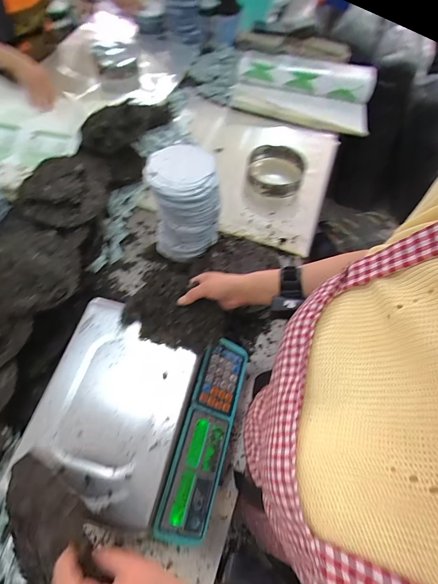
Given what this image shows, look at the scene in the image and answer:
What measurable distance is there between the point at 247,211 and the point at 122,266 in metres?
0.376

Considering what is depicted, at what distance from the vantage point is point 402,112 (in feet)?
4.340

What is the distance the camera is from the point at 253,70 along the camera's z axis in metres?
1.271

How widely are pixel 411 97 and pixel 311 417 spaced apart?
150.7cm

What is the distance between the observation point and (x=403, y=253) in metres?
0.264

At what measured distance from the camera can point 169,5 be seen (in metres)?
1.480

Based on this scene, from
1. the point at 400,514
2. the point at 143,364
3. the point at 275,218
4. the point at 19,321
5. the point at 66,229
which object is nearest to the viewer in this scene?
the point at 400,514

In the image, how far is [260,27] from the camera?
1.388 metres

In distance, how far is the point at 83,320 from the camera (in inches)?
23.99

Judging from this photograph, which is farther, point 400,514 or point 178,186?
point 178,186

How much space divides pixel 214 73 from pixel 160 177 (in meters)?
0.857

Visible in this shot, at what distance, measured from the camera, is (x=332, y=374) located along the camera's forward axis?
0.268m

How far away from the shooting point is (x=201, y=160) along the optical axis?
31.92 inches

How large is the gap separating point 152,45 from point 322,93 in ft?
2.548

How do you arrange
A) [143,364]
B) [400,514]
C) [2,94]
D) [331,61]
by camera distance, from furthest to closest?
1. [331,61]
2. [2,94]
3. [143,364]
4. [400,514]

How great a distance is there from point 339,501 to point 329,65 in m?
1.514

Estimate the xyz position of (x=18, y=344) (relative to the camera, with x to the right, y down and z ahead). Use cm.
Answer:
(-38.1, 10.1, 63.6)

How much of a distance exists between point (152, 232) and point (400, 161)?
1.315 m

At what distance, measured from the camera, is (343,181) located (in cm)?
155.5

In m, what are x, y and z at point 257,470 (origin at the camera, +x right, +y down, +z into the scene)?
(0.051, 0.238, 0.445)

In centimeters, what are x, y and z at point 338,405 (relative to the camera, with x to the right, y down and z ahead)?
(9.1, 8.6, 25.4)

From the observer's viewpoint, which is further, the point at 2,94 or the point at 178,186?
the point at 2,94

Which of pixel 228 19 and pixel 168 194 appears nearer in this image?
pixel 168 194
